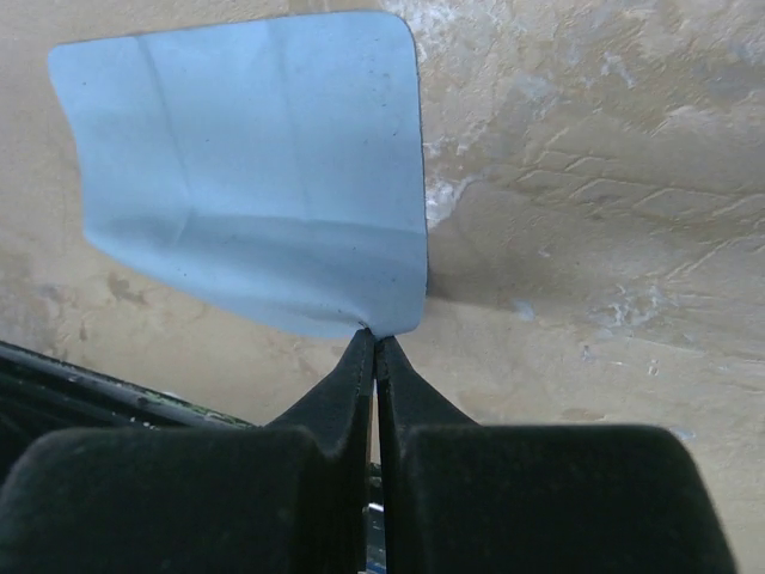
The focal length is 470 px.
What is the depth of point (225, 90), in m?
0.15
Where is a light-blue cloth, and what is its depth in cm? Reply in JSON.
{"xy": [251, 150], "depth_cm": 15.5}
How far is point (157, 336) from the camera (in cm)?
23.4
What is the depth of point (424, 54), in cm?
12.3
